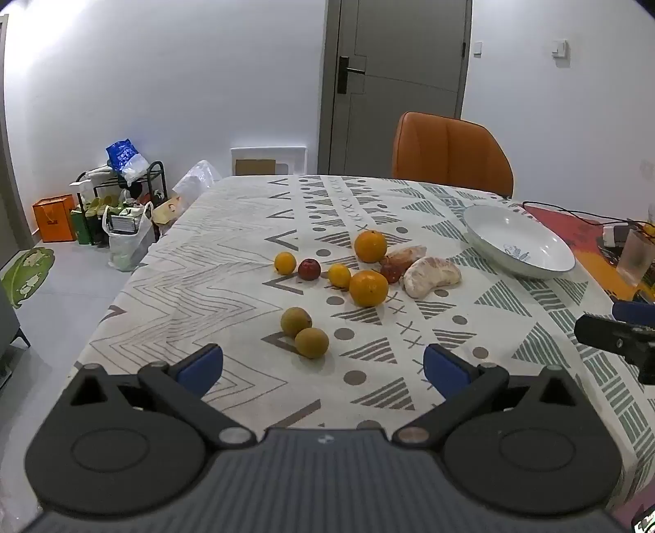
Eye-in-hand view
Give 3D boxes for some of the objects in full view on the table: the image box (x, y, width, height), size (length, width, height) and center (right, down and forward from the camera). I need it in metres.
1. small yellow fruit: [295, 328, 34, 31], [0.026, 0.017, 0.020], [-0.012, 0.065, 0.244] m
2. brown round fruit: [280, 307, 32, 31], [0.025, 0.017, 0.021], [-0.027, 0.051, 0.262] m

